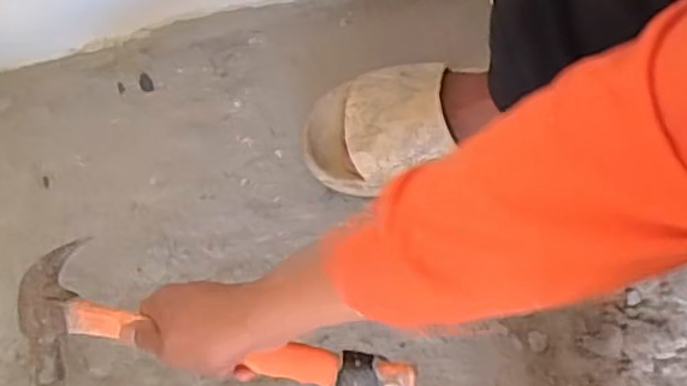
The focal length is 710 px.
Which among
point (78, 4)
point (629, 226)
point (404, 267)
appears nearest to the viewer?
point (629, 226)

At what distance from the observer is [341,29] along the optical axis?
2.400ft

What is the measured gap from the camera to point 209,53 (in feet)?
2.373

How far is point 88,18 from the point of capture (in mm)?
630

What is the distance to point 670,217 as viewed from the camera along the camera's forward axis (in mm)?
310

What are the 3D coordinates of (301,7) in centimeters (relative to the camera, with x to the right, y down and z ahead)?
(-4.3, -18.9, 72.0)

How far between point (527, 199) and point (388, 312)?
11.9cm

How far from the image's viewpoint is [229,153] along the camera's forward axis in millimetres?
692

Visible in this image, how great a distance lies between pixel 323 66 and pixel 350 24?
5.4cm

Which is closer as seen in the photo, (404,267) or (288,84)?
(404,267)

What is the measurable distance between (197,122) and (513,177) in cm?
43.1

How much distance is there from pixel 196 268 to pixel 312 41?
259mm

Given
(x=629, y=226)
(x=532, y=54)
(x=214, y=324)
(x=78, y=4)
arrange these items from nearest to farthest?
(x=629, y=226), (x=214, y=324), (x=532, y=54), (x=78, y=4)

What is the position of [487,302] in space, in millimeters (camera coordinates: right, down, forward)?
(76, 58, 381)

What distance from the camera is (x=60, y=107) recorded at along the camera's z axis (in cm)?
70.3

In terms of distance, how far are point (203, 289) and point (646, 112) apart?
308 mm

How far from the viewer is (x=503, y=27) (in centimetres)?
53.2

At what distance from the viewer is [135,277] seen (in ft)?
2.147

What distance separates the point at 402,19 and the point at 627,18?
1.240 ft

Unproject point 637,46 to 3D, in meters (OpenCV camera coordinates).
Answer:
(0.130, -0.065, 0.321)

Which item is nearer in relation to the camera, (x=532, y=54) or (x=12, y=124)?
(x=532, y=54)

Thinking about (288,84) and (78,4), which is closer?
(78,4)

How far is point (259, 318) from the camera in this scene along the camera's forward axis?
0.443 m
